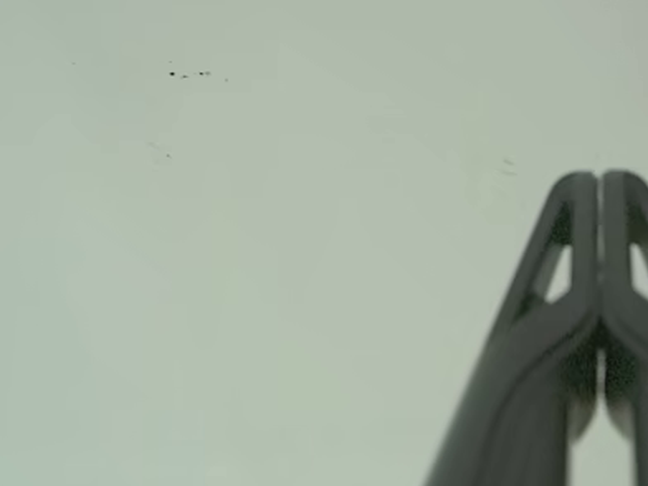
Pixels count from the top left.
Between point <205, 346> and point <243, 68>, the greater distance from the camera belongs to point <205, 346>.
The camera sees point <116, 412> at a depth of 879 mm.
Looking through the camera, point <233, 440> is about 874 mm away.
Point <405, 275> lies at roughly 707 mm from the camera.
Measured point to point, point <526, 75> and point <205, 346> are 392 mm apart.
